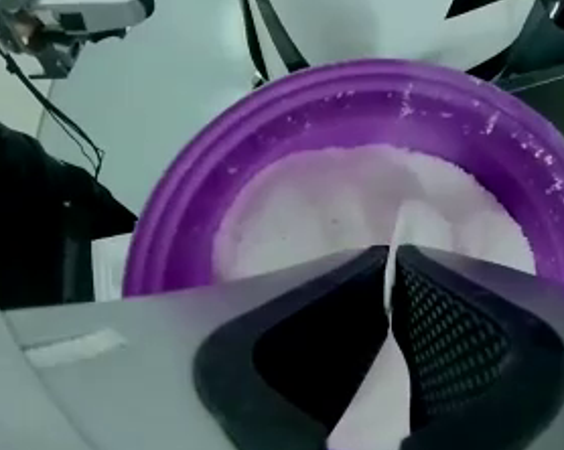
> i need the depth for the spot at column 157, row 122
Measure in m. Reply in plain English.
The spot at column 157, row 122 is at a depth of 1.385 m.
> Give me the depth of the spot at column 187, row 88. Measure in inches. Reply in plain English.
The spot at column 187, row 88 is at a depth of 54.8 in.
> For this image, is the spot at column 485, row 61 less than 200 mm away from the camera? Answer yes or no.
no
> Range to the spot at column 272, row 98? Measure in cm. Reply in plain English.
The spot at column 272, row 98 lies at roughly 11.6 cm from the camera.
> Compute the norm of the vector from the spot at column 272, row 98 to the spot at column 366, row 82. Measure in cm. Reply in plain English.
Measured in 3D, the distance from the spot at column 272, row 98 to the spot at column 366, row 82 is 3.9 cm.
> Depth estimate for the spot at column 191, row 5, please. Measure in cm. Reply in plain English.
The estimated depth of the spot at column 191, row 5 from the camera is 154.0 cm.
